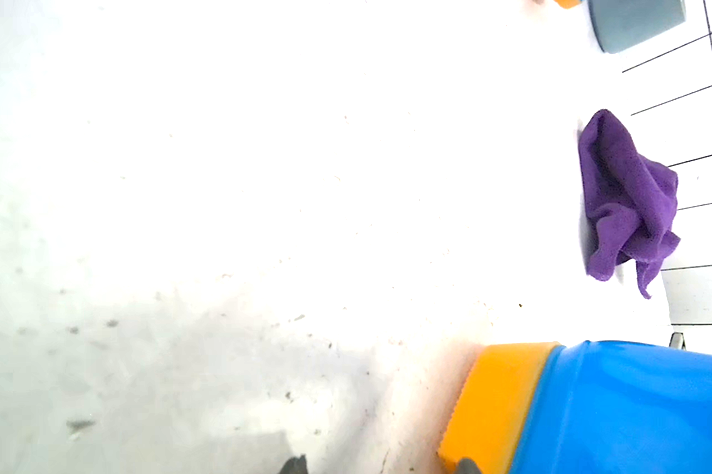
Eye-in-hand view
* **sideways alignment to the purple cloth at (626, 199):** Right 0.209 metres.
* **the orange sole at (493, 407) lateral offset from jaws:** Right 0.045 metres.
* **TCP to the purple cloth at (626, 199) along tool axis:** 0.220 metres.
